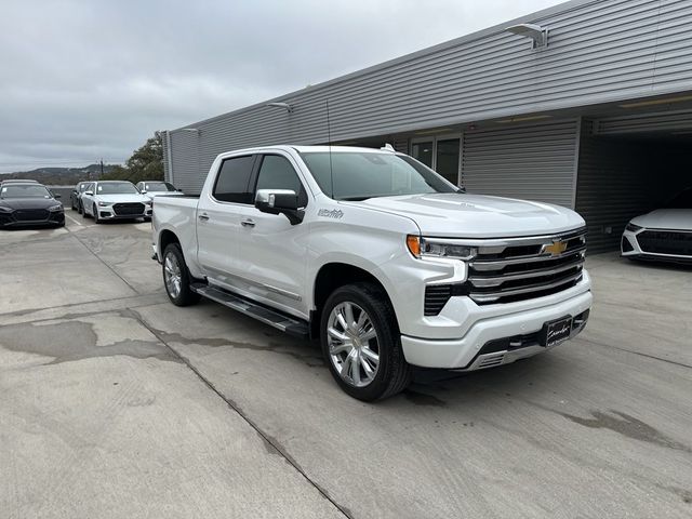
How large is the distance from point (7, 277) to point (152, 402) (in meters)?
6.72

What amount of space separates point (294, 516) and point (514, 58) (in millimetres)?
10743

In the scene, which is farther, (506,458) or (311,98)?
(311,98)

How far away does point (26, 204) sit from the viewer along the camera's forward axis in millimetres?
16625

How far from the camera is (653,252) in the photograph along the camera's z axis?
9.14 meters

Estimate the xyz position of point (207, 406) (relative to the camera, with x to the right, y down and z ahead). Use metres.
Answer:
(-1.03, 1.09, 3.73)

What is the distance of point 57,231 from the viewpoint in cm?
1652

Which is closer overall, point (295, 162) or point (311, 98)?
point (295, 162)

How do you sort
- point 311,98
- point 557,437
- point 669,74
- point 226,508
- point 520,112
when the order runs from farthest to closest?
point 311,98 → point 520,112 → point 669,74 → point 557,437 → point 226,508

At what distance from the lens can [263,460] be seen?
3025 millimetres

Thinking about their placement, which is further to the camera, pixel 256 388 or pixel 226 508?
pixel 256 388

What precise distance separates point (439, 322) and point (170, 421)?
1985 mm

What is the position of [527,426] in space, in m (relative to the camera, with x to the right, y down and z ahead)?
(1.23, 1.14, 3.42)

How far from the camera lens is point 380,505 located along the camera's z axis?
262 cm

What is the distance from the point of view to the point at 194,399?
3842 mm

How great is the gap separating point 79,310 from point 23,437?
11.5 feet

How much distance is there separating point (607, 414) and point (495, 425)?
864 mm

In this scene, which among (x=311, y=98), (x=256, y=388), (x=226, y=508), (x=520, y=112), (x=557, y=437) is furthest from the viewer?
(x=311, y=98)

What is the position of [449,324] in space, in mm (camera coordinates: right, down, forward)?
(647, 410, 3146)

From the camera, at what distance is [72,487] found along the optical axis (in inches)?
108

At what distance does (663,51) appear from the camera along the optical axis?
27.6ft

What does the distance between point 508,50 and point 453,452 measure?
1011cm

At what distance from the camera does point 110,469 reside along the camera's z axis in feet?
9.58
